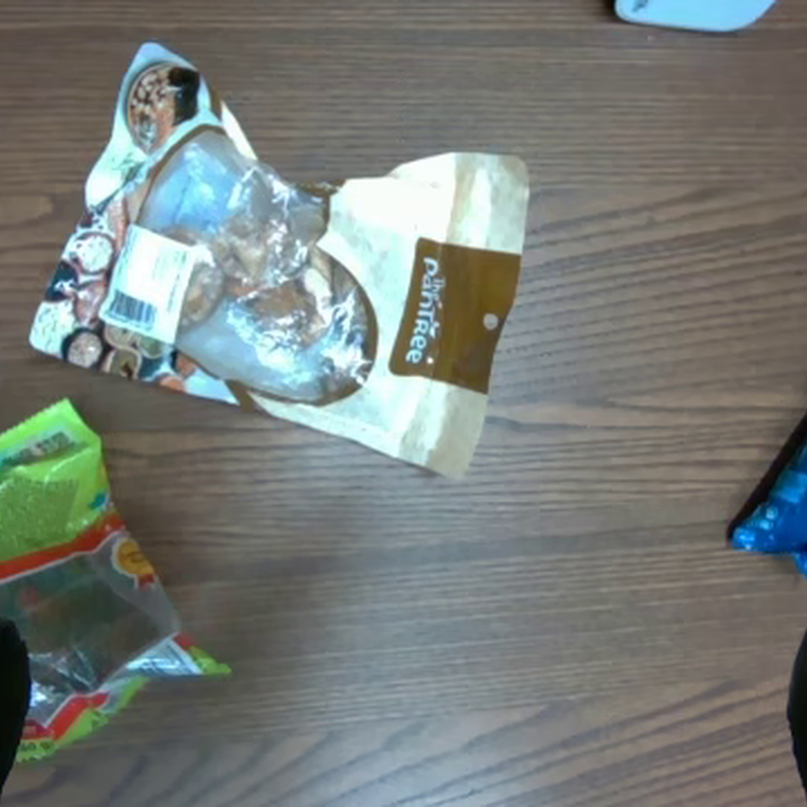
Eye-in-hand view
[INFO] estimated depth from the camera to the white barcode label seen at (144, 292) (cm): 34.1
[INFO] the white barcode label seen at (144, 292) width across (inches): 1.3
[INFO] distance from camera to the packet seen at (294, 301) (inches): 14.0
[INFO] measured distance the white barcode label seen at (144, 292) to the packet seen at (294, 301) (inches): 2.8
